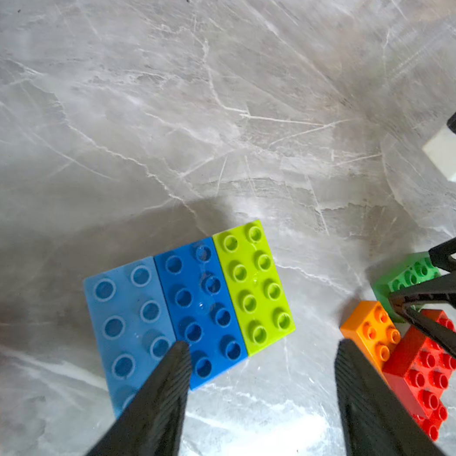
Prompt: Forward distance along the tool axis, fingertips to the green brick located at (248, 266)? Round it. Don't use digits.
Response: seven centimetres

